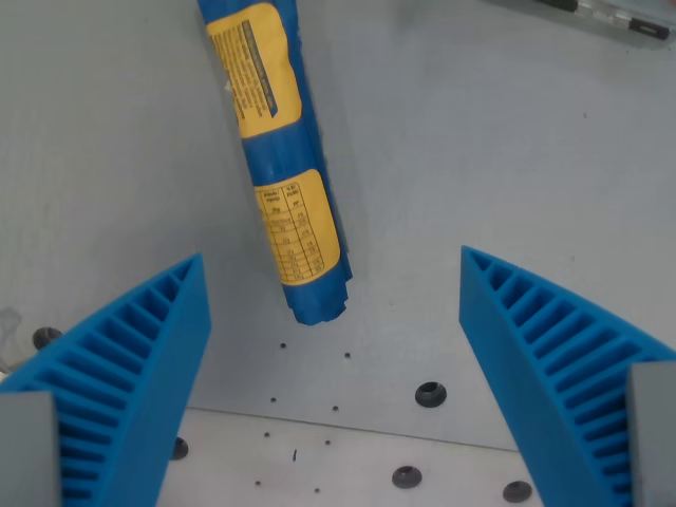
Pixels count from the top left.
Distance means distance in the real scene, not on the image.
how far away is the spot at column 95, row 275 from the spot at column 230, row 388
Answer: 95 mm.
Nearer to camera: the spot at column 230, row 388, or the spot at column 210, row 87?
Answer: The spot at column 210, row 87.
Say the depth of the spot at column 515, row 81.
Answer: 292 mm.
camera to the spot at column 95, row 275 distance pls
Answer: 327 mm.
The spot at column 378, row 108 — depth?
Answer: 296 mm.
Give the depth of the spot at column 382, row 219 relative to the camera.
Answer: 319 mm.
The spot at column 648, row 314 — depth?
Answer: 347 mm.
